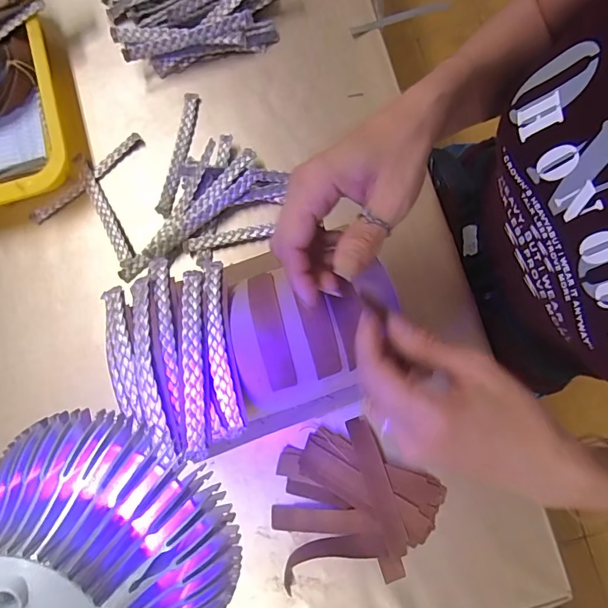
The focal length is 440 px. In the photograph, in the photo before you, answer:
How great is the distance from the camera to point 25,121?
18.15 inches

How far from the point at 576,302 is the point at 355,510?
0.797 ft

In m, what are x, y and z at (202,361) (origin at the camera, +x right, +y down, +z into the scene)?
(-0.067, 0.038, 0.292)

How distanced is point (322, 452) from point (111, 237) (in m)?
0.286

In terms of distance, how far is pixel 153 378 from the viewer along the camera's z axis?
28.0 cm

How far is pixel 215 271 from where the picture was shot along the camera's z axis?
32.8 cm

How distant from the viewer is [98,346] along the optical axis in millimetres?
421

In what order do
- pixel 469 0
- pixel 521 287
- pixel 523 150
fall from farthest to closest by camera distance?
pixel 469 0 > pixel 521 287 > pixel 523 150

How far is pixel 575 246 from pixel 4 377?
1.552ft

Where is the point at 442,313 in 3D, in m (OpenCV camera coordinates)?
(0.138, 0.009, 0.439)

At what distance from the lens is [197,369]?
289 millimetres

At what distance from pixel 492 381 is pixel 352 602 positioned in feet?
0.849

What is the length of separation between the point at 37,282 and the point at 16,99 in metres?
0.197

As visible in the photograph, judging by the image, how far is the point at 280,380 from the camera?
12.52 inches

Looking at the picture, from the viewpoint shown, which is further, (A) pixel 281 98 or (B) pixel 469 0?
(B) pixel 469 0

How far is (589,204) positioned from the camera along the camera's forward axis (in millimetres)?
239

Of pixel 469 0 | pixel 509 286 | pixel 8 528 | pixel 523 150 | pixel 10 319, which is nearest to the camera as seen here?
pixel 8 528

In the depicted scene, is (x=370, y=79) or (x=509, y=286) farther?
(x=370, y=79)

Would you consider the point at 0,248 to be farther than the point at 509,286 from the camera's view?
Yes

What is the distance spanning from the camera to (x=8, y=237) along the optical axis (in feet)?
1.445

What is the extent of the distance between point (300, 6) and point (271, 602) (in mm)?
588

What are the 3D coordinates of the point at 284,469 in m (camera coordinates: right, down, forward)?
(-0.017, 0.147, 0.390)

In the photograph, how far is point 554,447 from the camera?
9.08 inches
